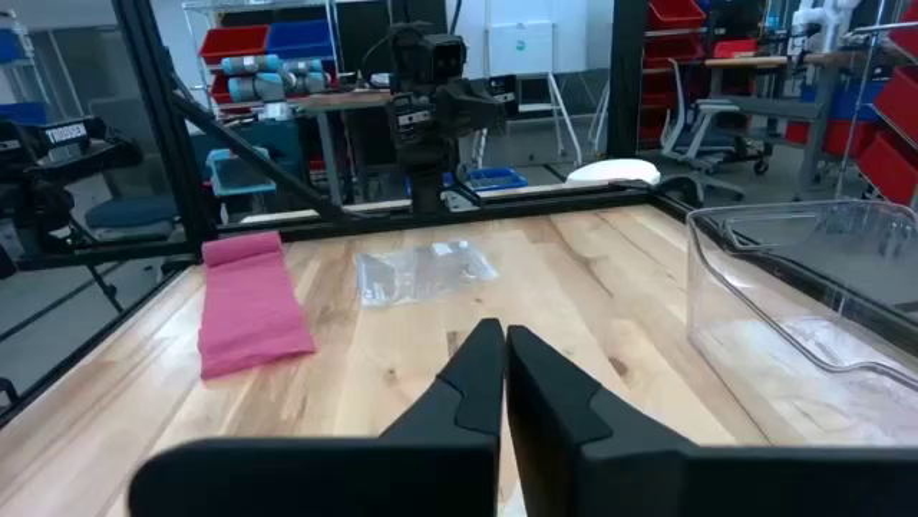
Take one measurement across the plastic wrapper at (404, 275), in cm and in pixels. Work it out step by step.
Actual size ≈ 16.2 cm
Endpoints: (357, 282), (488, 264)
Size in pixels = sqrt((488 - 357)^2 + (282 - 264)^2) = 132 px
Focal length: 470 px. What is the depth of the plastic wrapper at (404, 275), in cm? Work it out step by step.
Depth = focal length * actual size / size in pixels = 470 * 16.2 / 132 = 57.7 cm
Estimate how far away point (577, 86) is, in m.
4.48
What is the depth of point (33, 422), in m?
0.37
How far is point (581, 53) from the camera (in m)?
4.35
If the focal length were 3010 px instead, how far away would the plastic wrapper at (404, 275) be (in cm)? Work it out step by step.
Depth = focal length * actual size / size in pixels = 3010 * 16.2 / 132 = 369.4 cm
